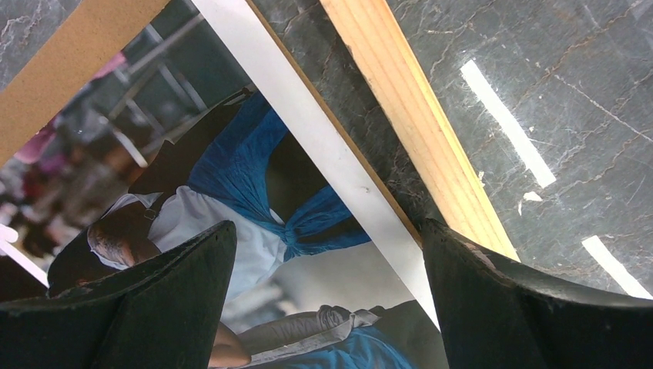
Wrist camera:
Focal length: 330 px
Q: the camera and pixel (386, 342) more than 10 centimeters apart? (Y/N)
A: Y
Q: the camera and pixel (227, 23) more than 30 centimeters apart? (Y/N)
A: N
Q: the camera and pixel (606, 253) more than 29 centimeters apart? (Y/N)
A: N
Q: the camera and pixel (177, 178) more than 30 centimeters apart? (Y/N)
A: N
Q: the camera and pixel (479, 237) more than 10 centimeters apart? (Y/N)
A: Y
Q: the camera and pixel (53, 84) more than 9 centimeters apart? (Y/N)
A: Y
